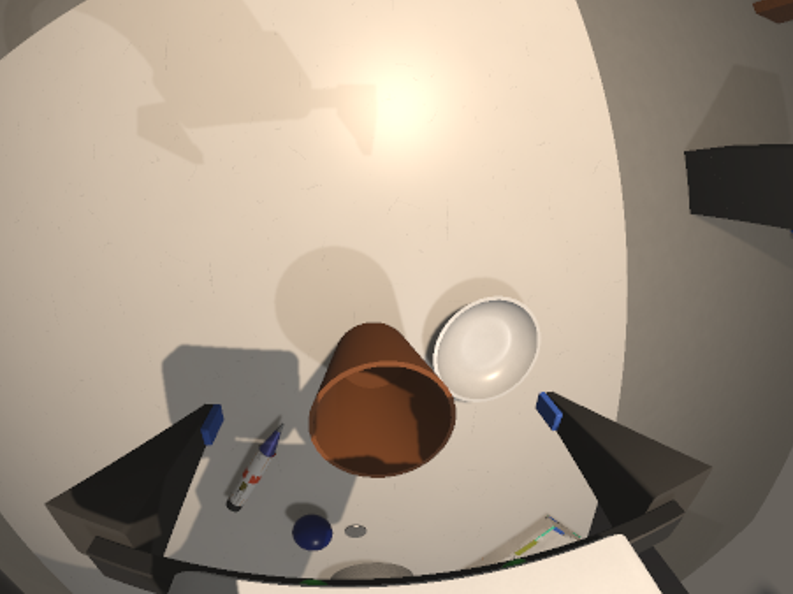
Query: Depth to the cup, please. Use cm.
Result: About 27.0 cm.
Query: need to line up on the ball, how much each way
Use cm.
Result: 5.0 cm left and 25.9 cm down should do it.
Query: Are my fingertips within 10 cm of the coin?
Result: No
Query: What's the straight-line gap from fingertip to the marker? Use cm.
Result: Estimated at 26.1 cm.
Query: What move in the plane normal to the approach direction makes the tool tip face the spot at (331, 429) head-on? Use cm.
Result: Just 2.4 cm left and 8.8 cm down.
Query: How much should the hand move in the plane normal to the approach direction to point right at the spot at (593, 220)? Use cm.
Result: Translate 20.5 cm right and 4.4 cm up.
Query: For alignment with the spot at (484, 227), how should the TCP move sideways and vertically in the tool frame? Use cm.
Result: Just 9.5 cm right and 3.6 cm up.
